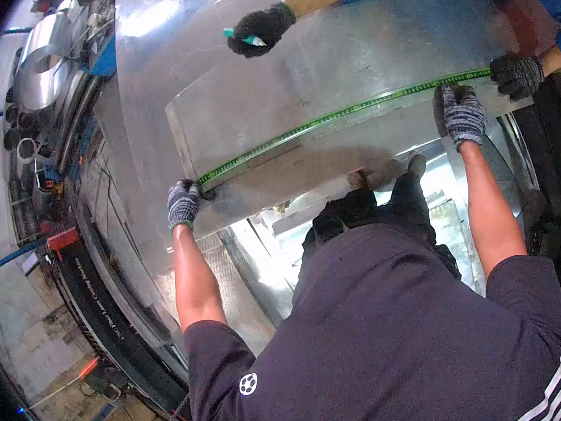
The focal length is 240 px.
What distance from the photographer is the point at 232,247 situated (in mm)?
1839

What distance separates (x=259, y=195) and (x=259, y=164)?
7.5 centimetres

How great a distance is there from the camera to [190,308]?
370 millimetres

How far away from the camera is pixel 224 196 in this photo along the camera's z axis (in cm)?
61.2

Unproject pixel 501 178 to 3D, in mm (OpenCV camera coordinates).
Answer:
(1429, -210, 1014)

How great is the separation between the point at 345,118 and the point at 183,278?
46.5 centimetres

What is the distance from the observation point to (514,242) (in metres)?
0.233

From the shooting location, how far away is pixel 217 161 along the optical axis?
0.594 metres

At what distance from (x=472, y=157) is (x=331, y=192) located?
1099mm

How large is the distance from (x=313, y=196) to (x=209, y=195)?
2.996ft

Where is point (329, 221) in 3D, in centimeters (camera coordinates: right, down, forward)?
(12.5, 2.8, 59.1)

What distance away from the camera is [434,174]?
3.617ft

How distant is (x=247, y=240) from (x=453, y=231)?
1.432m

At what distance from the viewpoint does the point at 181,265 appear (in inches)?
17.12

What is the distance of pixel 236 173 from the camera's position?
58.2cm

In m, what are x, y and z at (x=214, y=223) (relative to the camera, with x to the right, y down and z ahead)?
(-0.187, 0.038, 0.646)

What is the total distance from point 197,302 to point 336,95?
500 mm

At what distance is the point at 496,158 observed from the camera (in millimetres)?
1003
